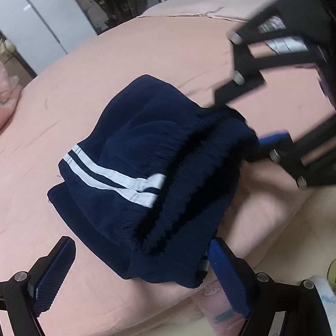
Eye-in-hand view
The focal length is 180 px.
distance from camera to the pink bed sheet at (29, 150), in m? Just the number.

0.344

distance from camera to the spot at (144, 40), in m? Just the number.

0.541

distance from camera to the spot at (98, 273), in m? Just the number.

0.163

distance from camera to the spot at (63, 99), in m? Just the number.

0.439

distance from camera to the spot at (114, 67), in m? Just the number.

0.450

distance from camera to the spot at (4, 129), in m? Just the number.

0.538

